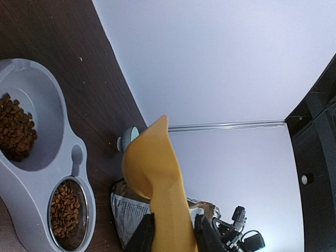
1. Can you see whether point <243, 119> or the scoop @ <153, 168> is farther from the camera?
point <243, 119>
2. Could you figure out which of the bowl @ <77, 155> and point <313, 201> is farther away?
point <313, 201>
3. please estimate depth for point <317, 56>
22.5 inches
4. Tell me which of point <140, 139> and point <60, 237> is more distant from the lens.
point <60, 237>
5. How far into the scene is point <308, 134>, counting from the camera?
98.6 inches
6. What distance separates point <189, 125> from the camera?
44.0 inches
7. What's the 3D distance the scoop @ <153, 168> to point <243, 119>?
42.0 inches
